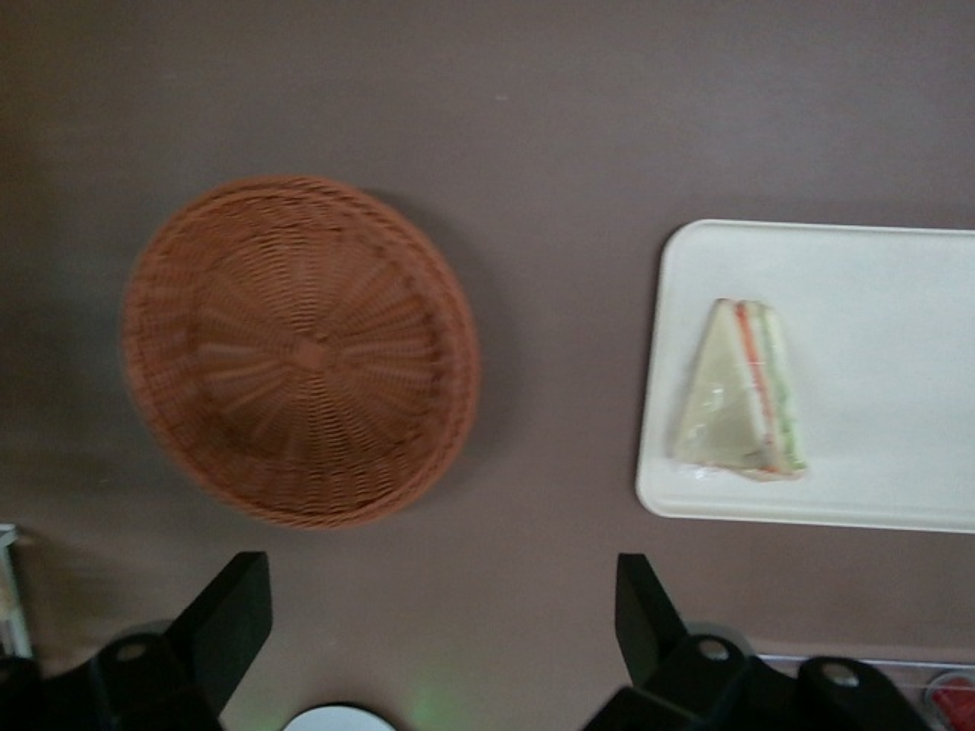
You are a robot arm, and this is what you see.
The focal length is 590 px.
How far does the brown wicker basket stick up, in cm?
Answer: around 5.4 centimeters
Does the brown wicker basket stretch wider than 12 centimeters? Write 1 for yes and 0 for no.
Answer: 1
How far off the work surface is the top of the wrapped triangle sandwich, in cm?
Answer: around 8.0 centimeters
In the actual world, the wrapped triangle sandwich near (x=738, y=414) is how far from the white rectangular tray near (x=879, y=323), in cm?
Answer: around 13.6 centimeters
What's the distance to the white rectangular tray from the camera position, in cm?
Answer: around 48.7 centimeters
